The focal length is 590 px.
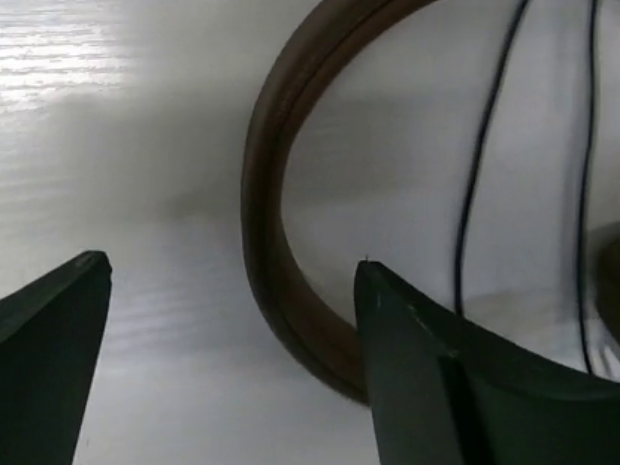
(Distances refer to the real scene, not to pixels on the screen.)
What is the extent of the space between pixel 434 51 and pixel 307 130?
47 mm

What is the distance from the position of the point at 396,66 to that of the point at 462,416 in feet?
0.432

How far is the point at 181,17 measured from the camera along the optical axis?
6.48 inches

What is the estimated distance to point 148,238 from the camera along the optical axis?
0.182m

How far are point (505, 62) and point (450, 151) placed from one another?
33 millimetres

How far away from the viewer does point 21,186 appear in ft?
0.552

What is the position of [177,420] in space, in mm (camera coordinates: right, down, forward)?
(-46, 65, 204)

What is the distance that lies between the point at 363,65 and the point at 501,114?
50 mm

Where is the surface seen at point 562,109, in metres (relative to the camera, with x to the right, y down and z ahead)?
(0.084, -0.041, 0.202)

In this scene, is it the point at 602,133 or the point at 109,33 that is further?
the point at 602,133

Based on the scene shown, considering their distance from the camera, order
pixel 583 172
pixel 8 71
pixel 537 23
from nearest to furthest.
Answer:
pixel 8 71 → pixel 537 23 → pixel 583 172

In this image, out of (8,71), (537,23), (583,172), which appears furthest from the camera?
(583,172)

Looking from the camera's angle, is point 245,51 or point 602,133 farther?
point 602,133

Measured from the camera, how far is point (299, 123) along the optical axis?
152 mm

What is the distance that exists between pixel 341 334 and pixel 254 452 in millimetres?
64

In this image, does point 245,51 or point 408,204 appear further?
point 408,204

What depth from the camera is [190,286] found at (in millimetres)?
190

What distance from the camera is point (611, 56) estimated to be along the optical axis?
200 millimetres

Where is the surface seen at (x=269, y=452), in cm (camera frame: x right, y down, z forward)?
(-1.5, 8.0, 21.6)

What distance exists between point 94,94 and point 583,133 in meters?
0.161

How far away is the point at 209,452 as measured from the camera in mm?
211

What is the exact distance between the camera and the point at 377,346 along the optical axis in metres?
0.123

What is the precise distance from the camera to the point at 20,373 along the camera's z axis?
93 millimetres
